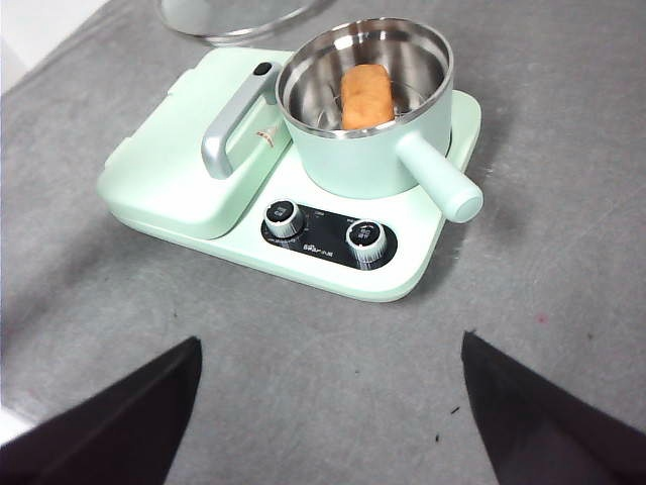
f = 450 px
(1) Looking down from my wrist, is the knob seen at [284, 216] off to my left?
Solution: Yes
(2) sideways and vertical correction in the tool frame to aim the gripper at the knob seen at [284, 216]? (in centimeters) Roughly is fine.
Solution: 4 cm to the left, 6 cm down
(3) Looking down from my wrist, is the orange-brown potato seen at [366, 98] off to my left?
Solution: No
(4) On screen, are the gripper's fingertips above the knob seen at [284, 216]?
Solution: No
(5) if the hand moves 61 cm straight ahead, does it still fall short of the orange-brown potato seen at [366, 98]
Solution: No
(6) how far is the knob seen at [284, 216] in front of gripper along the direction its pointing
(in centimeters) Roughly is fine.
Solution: 29 cm
